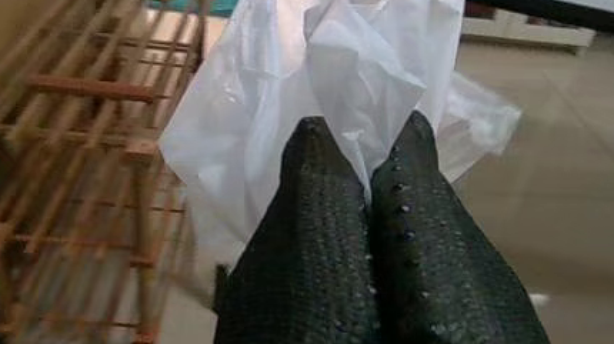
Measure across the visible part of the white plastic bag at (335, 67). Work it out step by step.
Real size ≈ 7.4 cm
Endpoints: (160, 144), (462, 13)
Size in the image = √((462 − 160)² + (144 − 13)²) = 329 px
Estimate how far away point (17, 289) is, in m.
0.88
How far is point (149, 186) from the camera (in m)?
0.70
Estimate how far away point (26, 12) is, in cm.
90.9
